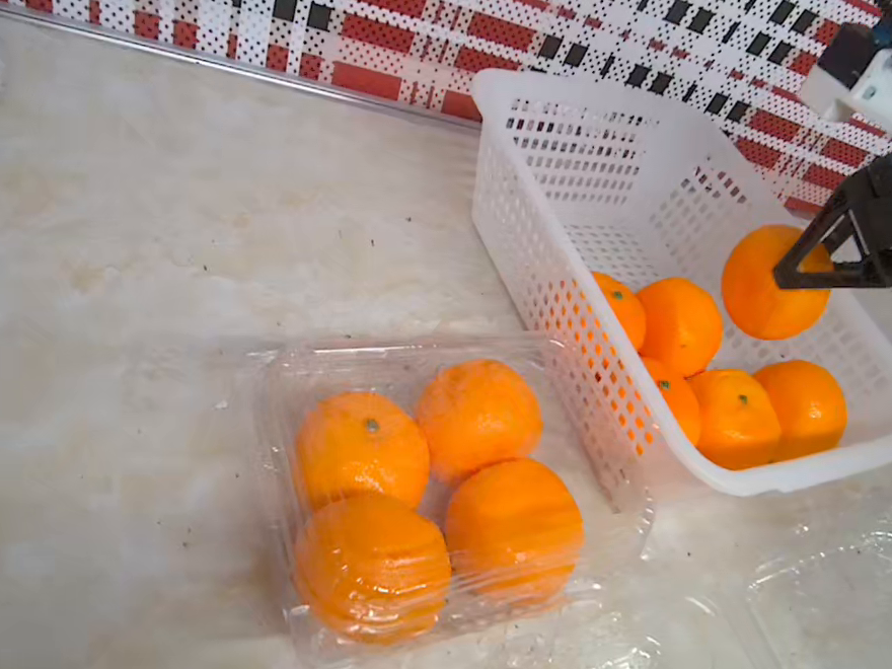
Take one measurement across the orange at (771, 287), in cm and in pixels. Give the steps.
True span ≈ 7.5 cm
Edges: (748, 234), (792, 336)
Apparent span = sqrt((792 - 748)^2 + (336 - 234)^2) = 111 px
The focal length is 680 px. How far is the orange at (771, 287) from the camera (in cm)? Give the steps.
Depth = focal length * true span / apparent span = 680 * 7.5 / 111 = 45.9 cm
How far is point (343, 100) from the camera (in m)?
0.605
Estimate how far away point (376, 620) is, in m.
0.285
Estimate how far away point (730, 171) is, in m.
0.595
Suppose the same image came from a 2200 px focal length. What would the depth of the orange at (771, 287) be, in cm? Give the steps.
Depth = focal length * true span / apparent span = 2200 * 7.5 / 111 = 148.6 cm
